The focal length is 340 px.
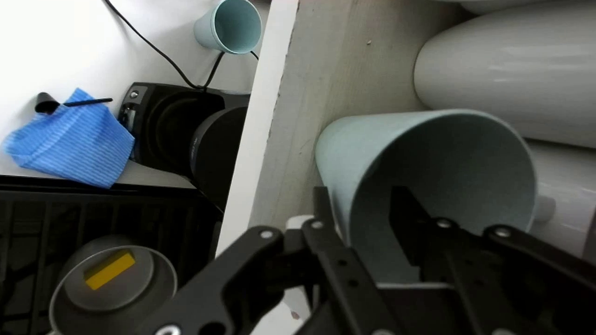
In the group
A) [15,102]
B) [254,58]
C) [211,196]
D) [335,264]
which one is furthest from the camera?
[254,58]

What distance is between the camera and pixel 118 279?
65.1cm

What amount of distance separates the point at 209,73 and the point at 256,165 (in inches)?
20.76

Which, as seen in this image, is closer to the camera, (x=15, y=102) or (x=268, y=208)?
(x=268, y=208)

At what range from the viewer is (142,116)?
0.607m

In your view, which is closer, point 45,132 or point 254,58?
point 45,132

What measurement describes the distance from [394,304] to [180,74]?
0.631 m

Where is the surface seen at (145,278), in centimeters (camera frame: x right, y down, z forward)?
(-30.9, 21.6, 68.1)

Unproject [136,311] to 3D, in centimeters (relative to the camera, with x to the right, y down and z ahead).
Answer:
(-31.6, 27.4, 65.9)

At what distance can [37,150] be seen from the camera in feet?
1.818

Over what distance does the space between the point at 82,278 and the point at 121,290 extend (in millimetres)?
75

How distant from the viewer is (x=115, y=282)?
64.9cm

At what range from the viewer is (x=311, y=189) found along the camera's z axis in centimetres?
26.7

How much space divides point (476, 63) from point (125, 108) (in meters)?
0.575

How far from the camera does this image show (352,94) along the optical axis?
26.8cm

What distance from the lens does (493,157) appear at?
0.170m

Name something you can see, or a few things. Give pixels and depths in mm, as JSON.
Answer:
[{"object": "shelf", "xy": [321, 78], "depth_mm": 248}, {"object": "saucepan", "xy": [160, 283], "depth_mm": 677}, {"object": "blue cloth", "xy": [74, 139], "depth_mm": 585}, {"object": "yellow block", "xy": [111, 270], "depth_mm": 616}, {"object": "teal cup", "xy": [237, 26], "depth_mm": 617}, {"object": "counter", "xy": [61, 56], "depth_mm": 558}]

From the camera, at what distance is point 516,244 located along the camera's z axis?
112 millimetres
